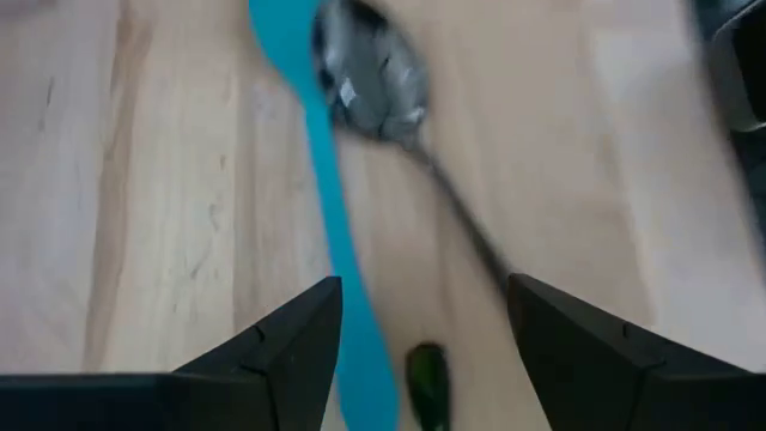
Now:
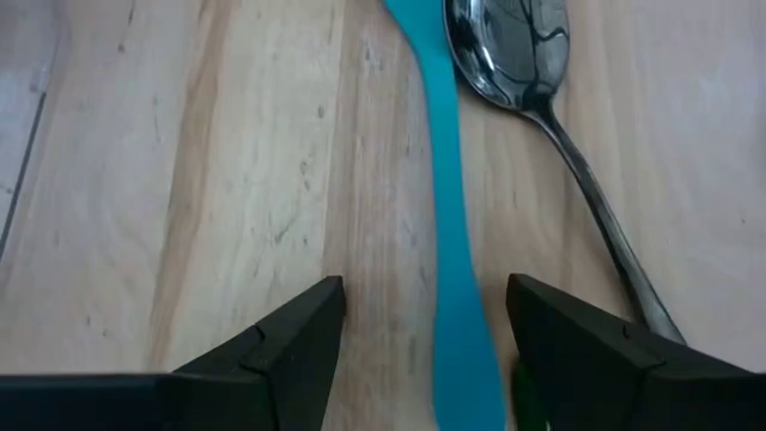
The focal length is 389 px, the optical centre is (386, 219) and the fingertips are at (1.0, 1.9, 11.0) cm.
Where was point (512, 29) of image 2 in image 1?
[367, 73]
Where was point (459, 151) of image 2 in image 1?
[342, 181]
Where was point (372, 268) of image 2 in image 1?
[277, 289]
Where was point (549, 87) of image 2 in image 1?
[413, 119]
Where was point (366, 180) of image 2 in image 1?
[267, 214]
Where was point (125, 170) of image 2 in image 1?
[51, 234]
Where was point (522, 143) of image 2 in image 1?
[397, 168]
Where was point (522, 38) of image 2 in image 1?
[376, 81]
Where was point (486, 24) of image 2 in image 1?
[344, 71]
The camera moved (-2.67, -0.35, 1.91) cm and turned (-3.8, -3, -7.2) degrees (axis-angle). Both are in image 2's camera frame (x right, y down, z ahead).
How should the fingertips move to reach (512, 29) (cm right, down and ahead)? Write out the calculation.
Match in image 1: (367, 73)
Lens distortion: small
Corrected for the turn = (367, 73) rotated by (3.8, 3, 7.2) degrees = (408, 43)
Disparity in x = 408 - 512 = -104 px
Pixels from centre = 408 - 386 = 22 px
Depth = (focal length * move right - pixels from centre * move ahead) / disparity = (389 * (-2.67) - 22 * 1.91) / (-104) = (-1038.63 - 42.02) / (-104) = -1080.65 / (-104) = 10.4 cm
Right of the camera = (x - centre x) * depth / focal length = (512 - 386) * 10.4 / 389 = 3.4 cm
Down from the camera = (y - centre y) * depth / focal length = (29 - 219) * 10.4 / 389 = -5.1 cm
Offset = (right, down, depth) - fingertips = (3.4, -5.1, 10.4) - (1.0, 1.9, 11.0) = (2.4, -7.0, -0.6) cm
Is that point where the fingertips would close? no
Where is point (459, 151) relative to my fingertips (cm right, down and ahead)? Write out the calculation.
Match in image 1: (342, 181)
Lens distortion: small
Corrected for the turn = (342, 181) rotated by (3.8, 3, 7.2) degrees = (369, 151)
Disparity in x = 369 - 459 = -90 px
Pixels from centre = 369 - 386 = -17 px
Depth = (focal length * move right - pixels from centre * move ahead) / disparity = (389 * (-2.67) - (-17) * 1.91) / (-90) = (-1038.63 - (-32.47)) / (-90) = -1006.16 / (-90) = 11.2 cm
Right of the camera = (x - centre x) * depth / focal length = (459 - 386) * 11.2 / 389 = 2.1 cm
Down from the camera = (y - centre y) * depth / focal length = (151 - 219) * 11.2 / 389 = -2.0 cm
Offset = (right, down, depth) - fingertips = (2.1, -2.0, 11.2) - (1.0, 1.9, 11.0) = (1.1, -3.9, 0.2) cm
Is that point where the fingertips would close? no
